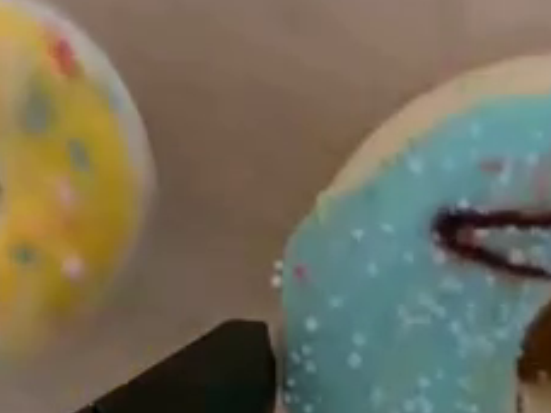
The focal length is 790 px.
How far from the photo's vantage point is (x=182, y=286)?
123 millimetres

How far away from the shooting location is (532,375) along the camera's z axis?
0.344 ft

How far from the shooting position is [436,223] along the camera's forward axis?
0.299 feet

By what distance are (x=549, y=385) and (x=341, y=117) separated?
50mm

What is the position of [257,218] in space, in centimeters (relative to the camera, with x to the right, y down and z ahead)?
(-0.2, 0.2, 12.1)

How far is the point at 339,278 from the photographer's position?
95 mm

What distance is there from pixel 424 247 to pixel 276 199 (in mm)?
34

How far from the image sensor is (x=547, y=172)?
0.089 metres

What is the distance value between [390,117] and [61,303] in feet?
0.176

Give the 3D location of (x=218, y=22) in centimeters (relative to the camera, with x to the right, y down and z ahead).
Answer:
(-0.8, -2.6, 11.5)

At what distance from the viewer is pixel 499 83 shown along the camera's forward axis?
9.4 cm

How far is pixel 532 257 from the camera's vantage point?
0.091 meters

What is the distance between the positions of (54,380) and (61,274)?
1.12 inches

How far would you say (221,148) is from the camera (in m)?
0.119

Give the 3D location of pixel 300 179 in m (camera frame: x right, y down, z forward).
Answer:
(0.004, -0.004, 0.121)

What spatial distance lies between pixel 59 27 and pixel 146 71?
1.6cm

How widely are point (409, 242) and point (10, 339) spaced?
0.174ft

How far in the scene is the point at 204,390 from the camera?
80 millimetres
